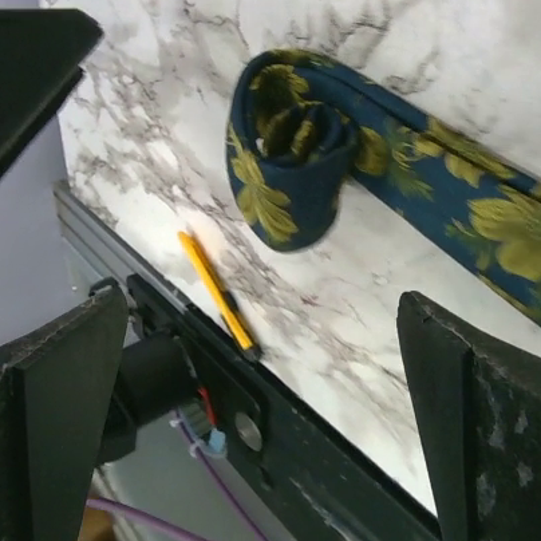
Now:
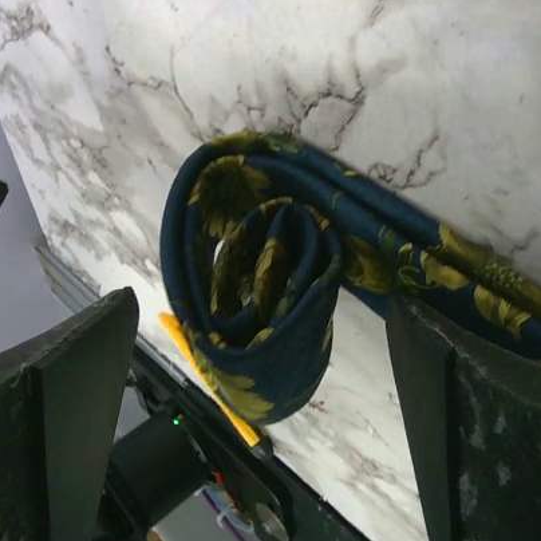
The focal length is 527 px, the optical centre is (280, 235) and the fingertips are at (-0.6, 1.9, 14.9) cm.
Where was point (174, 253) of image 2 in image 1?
[238, 116]
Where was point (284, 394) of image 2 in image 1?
[306, 223]
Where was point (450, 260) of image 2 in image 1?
[434, 141]
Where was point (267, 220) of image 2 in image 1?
[305, 112]
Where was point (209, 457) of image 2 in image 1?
[199, 373]
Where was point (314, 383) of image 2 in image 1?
[322, 229]
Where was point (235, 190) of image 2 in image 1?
[280, 94]
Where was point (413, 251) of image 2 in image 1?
[408, 132]
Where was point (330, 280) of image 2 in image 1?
[347, 151]
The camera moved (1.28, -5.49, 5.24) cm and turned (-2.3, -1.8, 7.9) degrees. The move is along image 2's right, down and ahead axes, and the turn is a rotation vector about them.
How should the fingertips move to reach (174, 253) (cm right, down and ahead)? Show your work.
Match in image 1: (238, 116)
Lens distortion: small
Without the rotation = (238, 116) rotated by (2.3, 1.8, -7.9) degrees = (237, 100)
Shift in y = 100 - 253 = -153 px
Pixels from centre = 100 - 235 = -135 px
Depth = (focal length * move down - pixels from centre * move ahead) / shift = (527 * (-5.49) - (-135) * 5.24) / (-153) = (-2893.23 - (-707.4)) / (-153) = -2185.83 / (-153) = 14.3 cm
Right of the camera = (x - centre x) * depth / focal length = (174 - 280) * 14.3 / 527 = -2.9 cm
Down from the camera = (y - centre y) * depth / focal length = (253 - 235) * 14.3 / 527 = 0.5 cm
Offset = (right, down, depth) - fingertips = (-2.9, 0.5, 14.3) - (-0.6, 1.9, 14.9) = (-2.3, -1.4, -0.6) cm
Between the fingers? maybe
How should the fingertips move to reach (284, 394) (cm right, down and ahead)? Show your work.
Match in image 1: (306, 223)
Lens distortion: small
Without the rotation = (306, 223) rotated by (2.3, 1.8, -7.9) degrees = (319, 197)
Shift in y = 197 - 394 = -197 px
Pixels from centre = 197 - 235 = -38 px
Depth = (focal length * move down - pixels from centre * move ahead) / shift = (527 * (-5.49) - (-38) * 5.24) / (-197) = (-2893.23 - (-199.12)) / (-197) = -2694.11 / (-197) = 13.7 cm
Right of the camera = (x - centre x) * depth / focal length = (284 - 280) * 13.7 / 527 = 0.1 cm
Down from the camera = (y - centre y) * depth / focal length = (394 - 235) * 13.7 / 527 = 4.1 cm
Offset = (right, down, depth) - fingertips = (0.1, 4.1, 13.7) - (-0.6, 1.9, 14.9) = (0.7, 2.2, -1.2) cm
Between the fingers? yes
